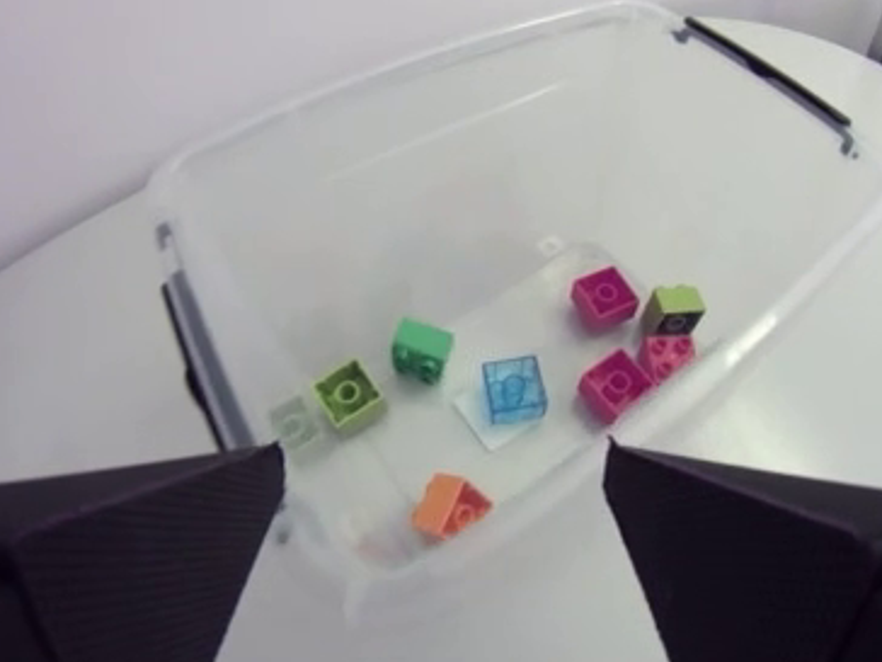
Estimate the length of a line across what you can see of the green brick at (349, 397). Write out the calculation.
Physical size ≈ 3.7 cm
Opposite edges: (334, 372), (367, 426)
Size in the image = √((367 − 334)² + (426 − 372)²) = 63 px
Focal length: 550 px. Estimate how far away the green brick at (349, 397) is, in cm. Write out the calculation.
Distance from the camera = focal length × physical size / size in the image = 550 × 3.7 / 63 = 32.3 cm
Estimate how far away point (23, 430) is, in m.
0.323
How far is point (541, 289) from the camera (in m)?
0.370
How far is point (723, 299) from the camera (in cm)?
31.1
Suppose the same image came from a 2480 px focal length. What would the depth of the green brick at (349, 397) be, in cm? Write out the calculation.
Distance from the camera = focal length × physical size / size in the image = 2480 × 3.7 / 63 = 145.7 cm
